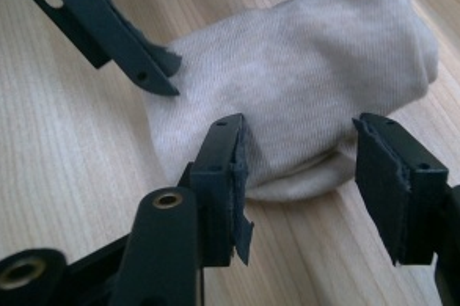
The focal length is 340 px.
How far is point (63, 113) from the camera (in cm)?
12.6
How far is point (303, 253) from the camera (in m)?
0.112
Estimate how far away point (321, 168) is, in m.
0.096
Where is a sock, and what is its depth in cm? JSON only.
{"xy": [317, 58], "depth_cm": 8.9}
